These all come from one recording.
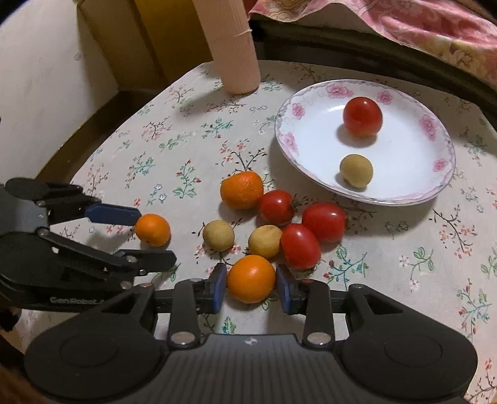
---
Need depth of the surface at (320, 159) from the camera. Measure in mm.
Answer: Approximately 207 mm
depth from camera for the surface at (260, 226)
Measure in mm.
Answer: Approximately 177 mm
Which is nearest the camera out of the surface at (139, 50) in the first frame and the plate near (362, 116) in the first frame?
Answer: The plate near (362, 116) in the first frame
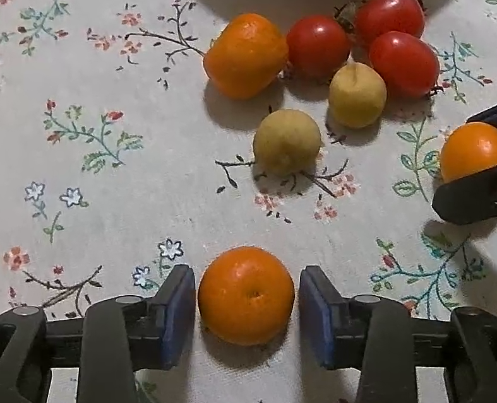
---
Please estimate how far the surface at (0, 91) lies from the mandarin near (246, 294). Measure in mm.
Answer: Approximately 162 mm
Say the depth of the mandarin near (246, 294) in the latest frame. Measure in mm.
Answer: Approximately 143 mm
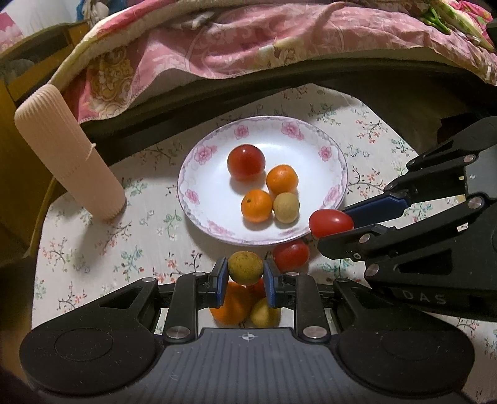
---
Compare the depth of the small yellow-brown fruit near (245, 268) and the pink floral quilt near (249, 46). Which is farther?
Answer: The pink floral quilt
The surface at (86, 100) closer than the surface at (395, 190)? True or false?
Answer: False
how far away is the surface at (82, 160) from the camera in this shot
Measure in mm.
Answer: Approximately 198 mm
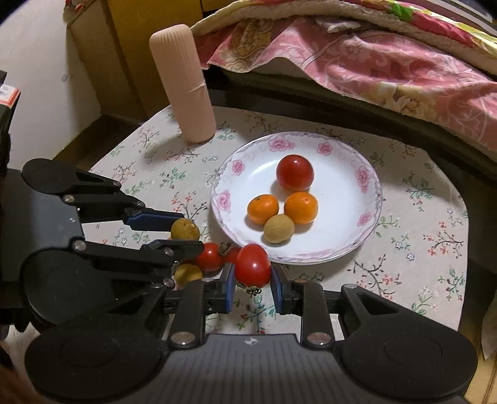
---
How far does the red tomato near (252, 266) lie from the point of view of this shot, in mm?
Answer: Approximately 135 mm
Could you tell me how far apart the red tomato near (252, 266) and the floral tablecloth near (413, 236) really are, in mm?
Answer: Approximately 196 mm
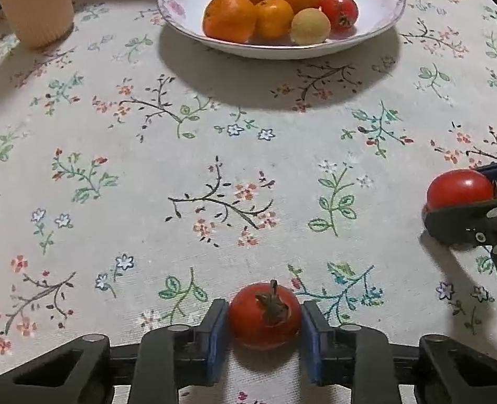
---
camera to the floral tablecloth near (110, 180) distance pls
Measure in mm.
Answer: Approximately 210 mm
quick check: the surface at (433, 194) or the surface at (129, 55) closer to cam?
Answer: The surface at (433, 194)
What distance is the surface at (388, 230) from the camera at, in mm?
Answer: Approximately 185 mm
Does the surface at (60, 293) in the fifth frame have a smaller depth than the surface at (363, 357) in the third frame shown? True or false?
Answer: False
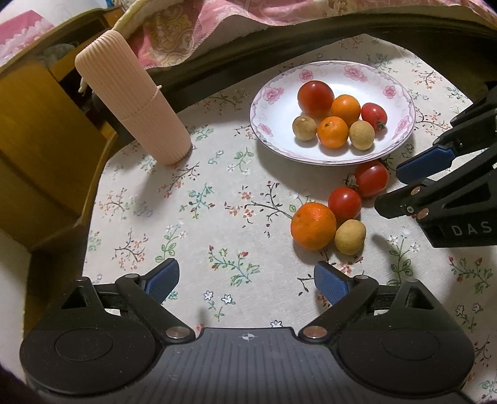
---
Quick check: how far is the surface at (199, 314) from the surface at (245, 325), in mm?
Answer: Approximately 44 mm
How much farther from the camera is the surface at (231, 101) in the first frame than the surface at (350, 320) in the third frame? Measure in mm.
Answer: 234 mm
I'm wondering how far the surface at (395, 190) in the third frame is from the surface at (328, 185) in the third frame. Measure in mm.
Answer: Approximately 108 mm
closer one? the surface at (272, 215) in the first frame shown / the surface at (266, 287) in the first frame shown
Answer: The surface at (266, 287) in the first frame shown
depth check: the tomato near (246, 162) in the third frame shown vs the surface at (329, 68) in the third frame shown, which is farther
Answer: The surface at (329, 68) in the third frame shown
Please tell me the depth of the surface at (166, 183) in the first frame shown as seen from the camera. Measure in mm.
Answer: Approximately 243 mm
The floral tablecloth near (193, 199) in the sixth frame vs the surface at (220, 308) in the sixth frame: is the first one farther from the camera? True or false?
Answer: True
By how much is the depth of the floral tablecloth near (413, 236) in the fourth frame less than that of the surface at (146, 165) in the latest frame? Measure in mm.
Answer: 104 mm
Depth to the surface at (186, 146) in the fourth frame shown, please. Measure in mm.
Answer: Approximately 357 mm
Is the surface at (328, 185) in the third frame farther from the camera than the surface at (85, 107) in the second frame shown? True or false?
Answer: True
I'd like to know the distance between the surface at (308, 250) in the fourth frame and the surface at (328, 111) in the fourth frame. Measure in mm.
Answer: Approximately 192 mm
